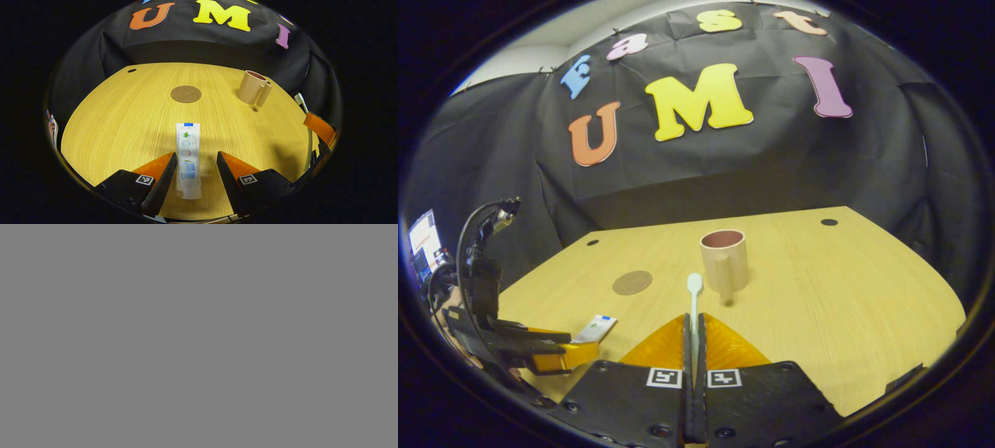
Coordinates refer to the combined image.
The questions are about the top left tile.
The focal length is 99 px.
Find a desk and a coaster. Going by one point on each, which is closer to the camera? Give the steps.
Desk: pixel (124, 124), depth ≈ 19.1 cm
Coaster: pixel (186, 94), depth ≈ 29.6 cm
Depths: 19.1 < 29.6
Closer: desk
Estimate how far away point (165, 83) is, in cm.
34.3
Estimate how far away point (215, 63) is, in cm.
58.3
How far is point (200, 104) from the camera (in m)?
0.270
